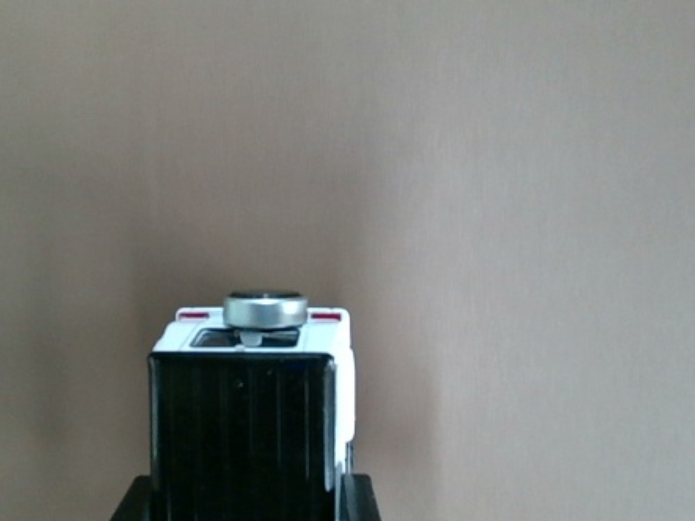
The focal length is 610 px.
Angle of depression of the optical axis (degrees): 88
